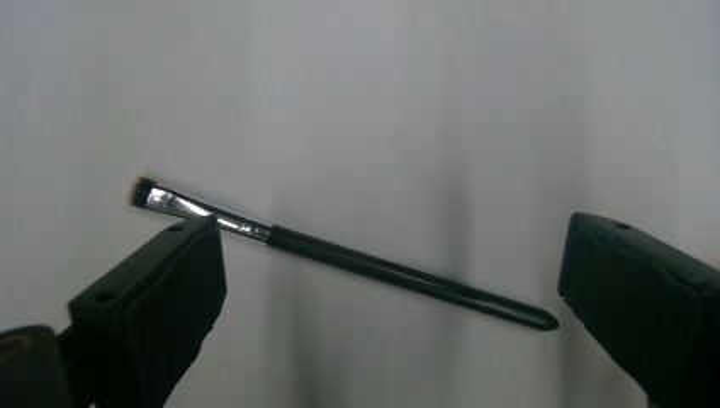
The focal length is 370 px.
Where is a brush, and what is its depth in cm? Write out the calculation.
Pixel: (340, 250)
Edges: (134, 189), (557, 320)
Size in the image = sqrt((557 - 134)^2 + (320 - 189)^2) = 443 px
Actual size: about 15.6 cm
Depth = focal length * actual size / size in the image = 370 * 15.6 / 443 = 13.0 cm
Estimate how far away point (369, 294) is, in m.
0.13
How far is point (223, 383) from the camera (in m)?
0.12
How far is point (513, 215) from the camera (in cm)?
13.3
